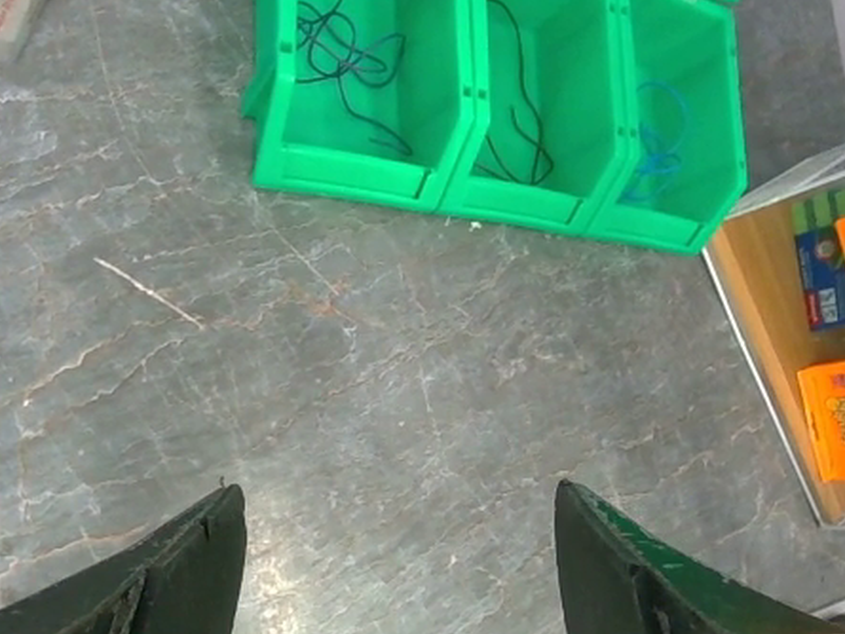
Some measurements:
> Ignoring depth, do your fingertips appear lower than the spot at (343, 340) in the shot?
Yes.
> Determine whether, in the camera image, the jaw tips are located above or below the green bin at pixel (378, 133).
In the camera image, the jaw tips are below the green bin at pixel (378, 133).
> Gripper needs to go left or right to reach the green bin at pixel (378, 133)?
For the green bin at pixel (378, 133), it's left.
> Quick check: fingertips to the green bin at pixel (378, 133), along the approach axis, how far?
37.9 cm more.
